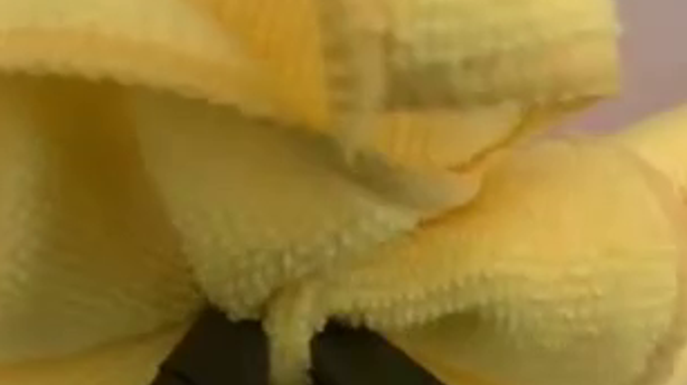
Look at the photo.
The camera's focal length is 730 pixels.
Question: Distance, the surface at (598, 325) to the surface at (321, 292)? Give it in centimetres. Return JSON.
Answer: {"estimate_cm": 3.6}

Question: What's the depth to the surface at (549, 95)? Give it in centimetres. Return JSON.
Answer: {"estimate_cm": 8.7}

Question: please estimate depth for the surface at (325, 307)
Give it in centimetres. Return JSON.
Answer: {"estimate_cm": 9.0}

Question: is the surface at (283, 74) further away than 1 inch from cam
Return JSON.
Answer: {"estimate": true}

